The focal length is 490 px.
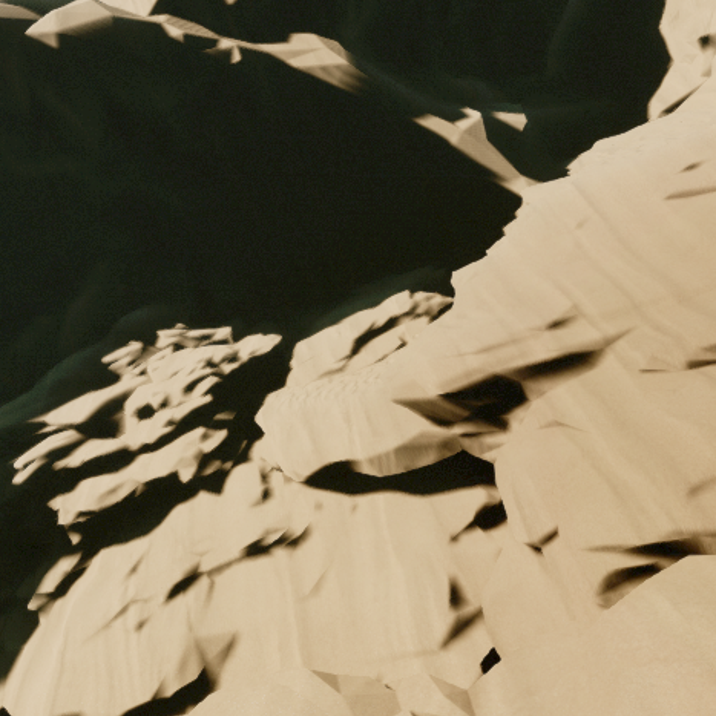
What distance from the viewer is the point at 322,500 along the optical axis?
35.9 feet

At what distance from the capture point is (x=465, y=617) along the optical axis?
8811 millimetres

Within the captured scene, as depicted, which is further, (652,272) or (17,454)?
(17,454)

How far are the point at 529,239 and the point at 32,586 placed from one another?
13.8 m

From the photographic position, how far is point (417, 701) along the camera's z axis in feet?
16.1

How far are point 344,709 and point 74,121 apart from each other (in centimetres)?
1870

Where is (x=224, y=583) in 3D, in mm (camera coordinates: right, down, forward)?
(-2785, 4572, 10475)

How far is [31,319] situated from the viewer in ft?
58.4

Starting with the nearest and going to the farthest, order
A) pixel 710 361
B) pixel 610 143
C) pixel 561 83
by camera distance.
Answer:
pixel 710 361, pixel 610 143, pixel 561 83

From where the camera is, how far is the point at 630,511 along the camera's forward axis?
775 cm

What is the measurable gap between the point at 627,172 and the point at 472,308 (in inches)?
172

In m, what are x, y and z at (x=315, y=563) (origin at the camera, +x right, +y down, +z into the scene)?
(-0.89, 3.97, 10.08)

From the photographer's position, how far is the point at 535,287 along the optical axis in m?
10.3

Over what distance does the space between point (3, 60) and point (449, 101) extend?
15.4m

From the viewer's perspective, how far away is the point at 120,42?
14770 millimetres

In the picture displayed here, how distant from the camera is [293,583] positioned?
992 cm

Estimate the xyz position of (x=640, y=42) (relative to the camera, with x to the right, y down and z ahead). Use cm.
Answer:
(1036, -1170, 1761)

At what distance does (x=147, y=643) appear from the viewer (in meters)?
9.71

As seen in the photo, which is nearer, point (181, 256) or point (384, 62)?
point (181, 256)

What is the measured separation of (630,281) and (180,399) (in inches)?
435

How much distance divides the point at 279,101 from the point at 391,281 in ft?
25.8

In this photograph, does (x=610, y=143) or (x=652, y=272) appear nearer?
(x=652, y=272)

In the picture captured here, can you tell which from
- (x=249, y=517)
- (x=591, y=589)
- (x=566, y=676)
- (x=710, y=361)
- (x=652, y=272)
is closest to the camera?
(x=566, y=676)
